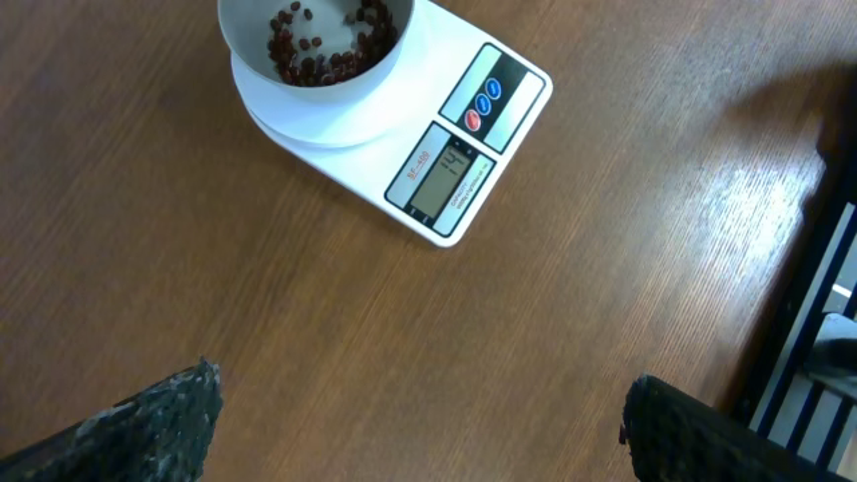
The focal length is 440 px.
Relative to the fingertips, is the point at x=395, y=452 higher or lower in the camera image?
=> Lower.
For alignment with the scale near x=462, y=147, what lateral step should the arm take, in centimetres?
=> Right: 2.5 centimetres.
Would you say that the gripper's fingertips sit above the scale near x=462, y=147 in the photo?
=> No.
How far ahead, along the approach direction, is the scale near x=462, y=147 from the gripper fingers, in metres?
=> 0.242 metres.
